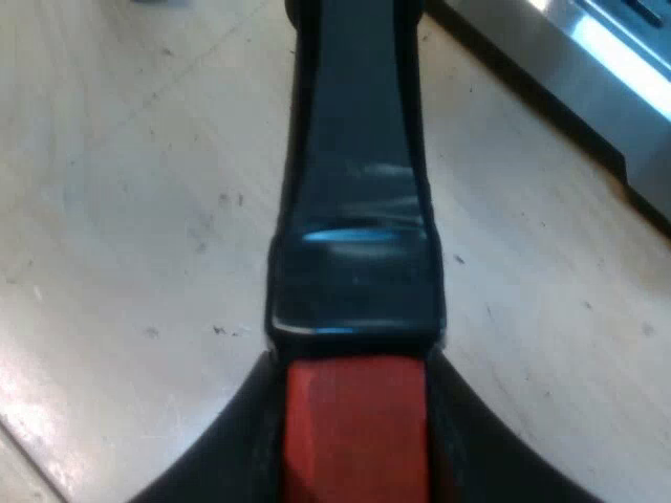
**Checking: how far is the spot at pixel (190, 171) from my camera right now?**
10.9 inches

**How far away does the spot at pixel (84, 451) sit from the point where this was shot?**
9.5 inches

**At what distance from the camera does the spot at pixel (223, 459) appear?**
3.0 inches

**Taking the spot at pixel (257, 406) as the reference, how far behind it is the spot at pixel (0, 298) in depth?**
6.6 inches

**is the camera less than 2 inches away from the spot at pixel (220, 449)**
no

**Quick one: depth of the spot at pixel (52, 328)?**
10.0 inches

